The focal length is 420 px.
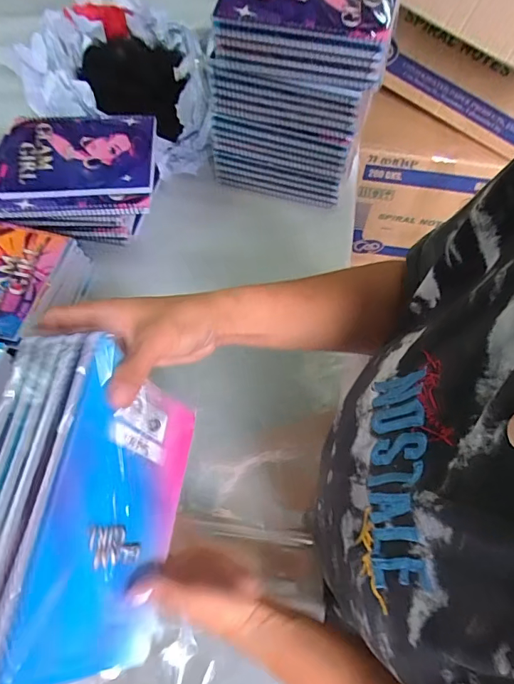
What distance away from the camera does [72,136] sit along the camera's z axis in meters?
0.646

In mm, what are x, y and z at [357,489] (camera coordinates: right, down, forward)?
(71, 106, 283)

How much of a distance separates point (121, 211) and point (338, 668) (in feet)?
1.864

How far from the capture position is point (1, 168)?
622 mm

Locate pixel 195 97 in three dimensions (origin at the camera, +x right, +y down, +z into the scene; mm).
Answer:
(-92, -369, 717)

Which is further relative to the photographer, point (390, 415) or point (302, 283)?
point (302, 283)

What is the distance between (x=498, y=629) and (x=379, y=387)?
159mm

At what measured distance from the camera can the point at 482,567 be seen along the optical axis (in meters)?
0.172

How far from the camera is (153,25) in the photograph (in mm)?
768

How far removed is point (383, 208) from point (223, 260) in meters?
0.436

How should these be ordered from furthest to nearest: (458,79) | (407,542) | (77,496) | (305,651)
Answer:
1. (458,79)
2. (305,651)
3. (77,496)
4. (407,542)

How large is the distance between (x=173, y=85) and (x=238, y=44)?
0.675 feet

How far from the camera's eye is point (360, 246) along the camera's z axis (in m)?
1.018

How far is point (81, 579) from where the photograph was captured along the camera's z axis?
242 mm

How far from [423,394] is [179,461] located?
0.699 ft

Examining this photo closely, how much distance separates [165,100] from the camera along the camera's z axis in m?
0.706

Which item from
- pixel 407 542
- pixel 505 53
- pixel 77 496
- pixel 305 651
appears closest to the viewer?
pixel 407 542

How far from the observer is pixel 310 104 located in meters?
0.572

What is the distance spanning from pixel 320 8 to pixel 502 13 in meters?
0.269

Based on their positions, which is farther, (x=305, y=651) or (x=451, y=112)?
(x=451, y=112)

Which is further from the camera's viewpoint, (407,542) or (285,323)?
(285,323)

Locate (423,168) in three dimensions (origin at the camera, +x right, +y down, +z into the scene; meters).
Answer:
(0.317, -0.320, 0.832)

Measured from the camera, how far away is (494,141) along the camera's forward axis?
78.7cm
